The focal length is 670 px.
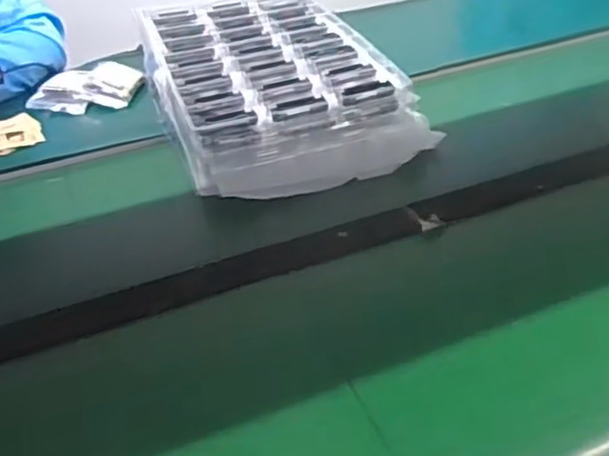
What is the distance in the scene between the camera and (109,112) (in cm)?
100.7

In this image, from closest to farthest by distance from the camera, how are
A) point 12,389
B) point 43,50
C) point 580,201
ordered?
point 12,389
point 580,201
point 43,50

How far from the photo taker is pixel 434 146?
2.790ft

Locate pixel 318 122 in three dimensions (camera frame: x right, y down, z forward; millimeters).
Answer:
(18, -132, 832)

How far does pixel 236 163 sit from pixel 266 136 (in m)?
0.05

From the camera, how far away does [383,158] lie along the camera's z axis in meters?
0.84

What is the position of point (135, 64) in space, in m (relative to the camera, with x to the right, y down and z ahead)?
(-0.262, -0.255, 1.060)

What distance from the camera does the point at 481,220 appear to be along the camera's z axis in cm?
74.3

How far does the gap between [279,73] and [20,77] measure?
16.93 inches

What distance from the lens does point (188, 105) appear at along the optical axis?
869mm

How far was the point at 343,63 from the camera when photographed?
92.7cm

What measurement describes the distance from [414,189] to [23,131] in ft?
1.76

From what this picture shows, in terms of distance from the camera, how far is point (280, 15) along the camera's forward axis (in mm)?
1092

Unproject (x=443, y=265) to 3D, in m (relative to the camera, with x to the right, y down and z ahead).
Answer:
(0.153, 0.041, 0.723)

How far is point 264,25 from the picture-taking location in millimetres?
1063

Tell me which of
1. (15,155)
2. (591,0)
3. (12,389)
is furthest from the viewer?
(591,0)

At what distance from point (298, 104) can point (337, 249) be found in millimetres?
213

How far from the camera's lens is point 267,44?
100.2cm

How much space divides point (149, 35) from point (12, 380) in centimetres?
57.8

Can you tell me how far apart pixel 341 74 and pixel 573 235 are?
0.37 m

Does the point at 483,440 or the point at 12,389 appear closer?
the point at 483,440

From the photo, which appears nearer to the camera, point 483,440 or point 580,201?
point 483,440

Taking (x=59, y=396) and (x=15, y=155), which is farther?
(x=15, y=155)
